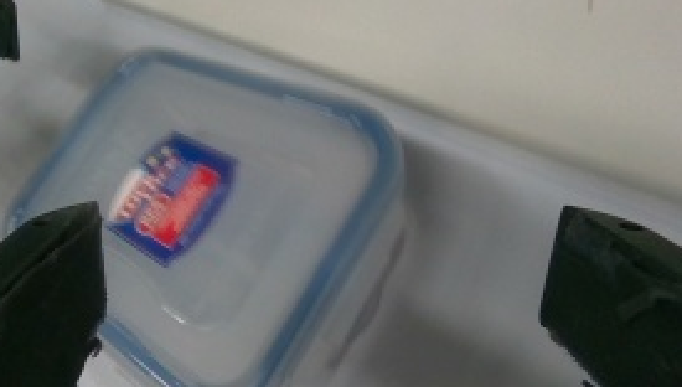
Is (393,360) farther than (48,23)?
No

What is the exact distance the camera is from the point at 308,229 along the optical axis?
0.137 metres

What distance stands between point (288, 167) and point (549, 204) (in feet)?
0.271

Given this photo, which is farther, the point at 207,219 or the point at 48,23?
the point at 48,23

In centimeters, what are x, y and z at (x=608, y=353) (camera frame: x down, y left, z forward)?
(2.4, -4.0, 8.6)

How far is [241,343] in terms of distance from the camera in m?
0.128

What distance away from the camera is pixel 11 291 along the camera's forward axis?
0.202 feet

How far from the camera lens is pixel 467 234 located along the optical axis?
0.582 ft

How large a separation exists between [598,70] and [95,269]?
15.5 cm

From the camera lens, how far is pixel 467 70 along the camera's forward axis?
18.9 cm

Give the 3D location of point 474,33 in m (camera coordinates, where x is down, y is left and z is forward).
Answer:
(-0.055, -0.045, 0.195)

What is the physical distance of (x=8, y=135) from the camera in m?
0.281

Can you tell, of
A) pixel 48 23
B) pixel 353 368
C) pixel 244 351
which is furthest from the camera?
pixel 48 23

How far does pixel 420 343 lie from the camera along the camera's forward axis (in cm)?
16.6

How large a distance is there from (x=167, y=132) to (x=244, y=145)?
0.030 meters

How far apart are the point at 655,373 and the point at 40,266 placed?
8.4 cm

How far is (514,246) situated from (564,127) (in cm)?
3.8

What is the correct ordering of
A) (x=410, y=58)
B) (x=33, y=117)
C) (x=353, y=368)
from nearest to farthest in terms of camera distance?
(x=353, y=368), (x=410, y=58), (x=33, y=117)

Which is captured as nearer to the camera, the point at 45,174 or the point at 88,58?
the point at 45,174

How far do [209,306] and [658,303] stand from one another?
9.6cm

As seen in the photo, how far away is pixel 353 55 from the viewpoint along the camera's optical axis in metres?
0.209

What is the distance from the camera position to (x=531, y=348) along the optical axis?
157 mm

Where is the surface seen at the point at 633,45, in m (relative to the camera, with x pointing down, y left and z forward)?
(-0.044, -0.086, 0.174)
